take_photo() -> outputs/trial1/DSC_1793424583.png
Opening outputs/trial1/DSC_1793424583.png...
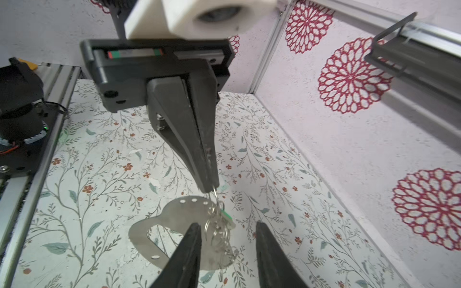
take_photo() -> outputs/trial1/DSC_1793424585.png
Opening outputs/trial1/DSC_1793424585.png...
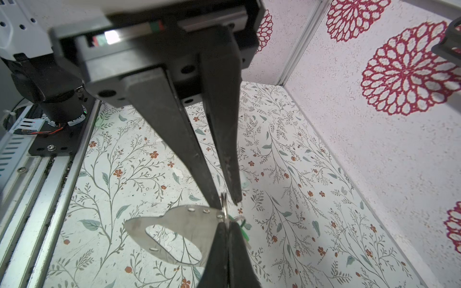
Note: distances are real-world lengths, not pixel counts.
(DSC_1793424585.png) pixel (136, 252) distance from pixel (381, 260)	53.2cm
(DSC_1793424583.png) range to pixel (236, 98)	76.6cm
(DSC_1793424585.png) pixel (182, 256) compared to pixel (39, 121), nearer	pixel (182, 256)
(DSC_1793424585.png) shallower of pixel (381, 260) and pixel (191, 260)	pixel (191, 260)
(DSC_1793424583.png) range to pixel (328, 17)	55.9cm
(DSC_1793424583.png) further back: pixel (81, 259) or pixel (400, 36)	pixel (400, 36)
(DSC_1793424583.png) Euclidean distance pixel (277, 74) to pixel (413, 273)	74.6cm
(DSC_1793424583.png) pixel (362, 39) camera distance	48.0cm
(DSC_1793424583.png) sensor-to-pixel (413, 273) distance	41.4cm
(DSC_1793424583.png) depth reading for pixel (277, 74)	76.4cm
